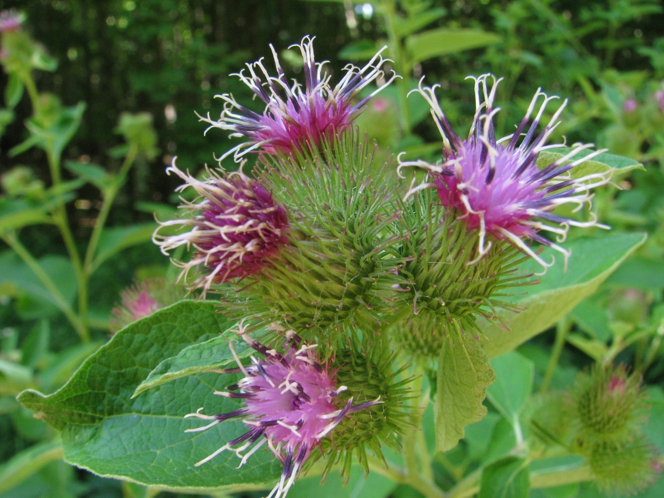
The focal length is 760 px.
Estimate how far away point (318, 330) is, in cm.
7.9
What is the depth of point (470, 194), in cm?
7.5
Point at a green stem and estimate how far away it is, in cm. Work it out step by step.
Position in the image: (99, 228)
Endpoints: (81, 317), (131, 146)
Span in the image = sqrt((131 - 81)**2 + (317 - 146)**2) = 178 px
True span ~ 5.0 cm
Distance from the camera = focal length * true span / span in the image = 760 * 5.0 / 178 = 21.3 cm
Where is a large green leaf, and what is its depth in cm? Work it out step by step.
Position in the image: (154, 410)
Endpoints: (26, 390), (279, 464)
Span in the image = sqrt((279 - 26)**2 + (464 - 390)**2) = 264 px
True span ~ 2.9 cm
Distance from the camera = focal length * true span / span in the image = 760 * 2.9 / 264 = 8.3 cm
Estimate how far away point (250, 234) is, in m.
0.076
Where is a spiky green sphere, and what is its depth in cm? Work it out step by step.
Position in the image: (329, 243)
Endpoints: (311, 339), (349, 132)
Span in the image = sqrt((349 - 311)**2 + (339 - 132)**2) = 210 px
True span ~ 2.2 cm
Distance from the camera = focal length * true span / span in the image = 760 * 2.2 / 210 = 8.0 cm
